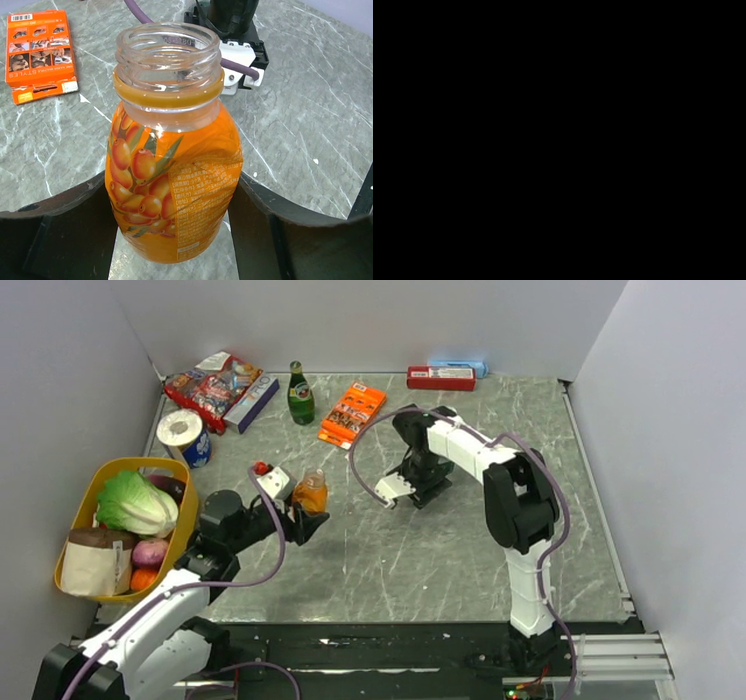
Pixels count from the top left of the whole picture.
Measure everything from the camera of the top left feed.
[request] For my lab report, what is the width of the squat orange bottle seen at (172, 175), in meters? Tell me briefly.
[reply] 0.056 m
[request] What's the biggest dimension of the squat orange bottle seen at (172, 175), in meters? Tell me briefly.
[reply] Around 0.117 m long.
[request] How far back from the lens is the orange box seen at (41, 55), in meters? Tell me briefly.
[reply] 0.375 m from the camera.
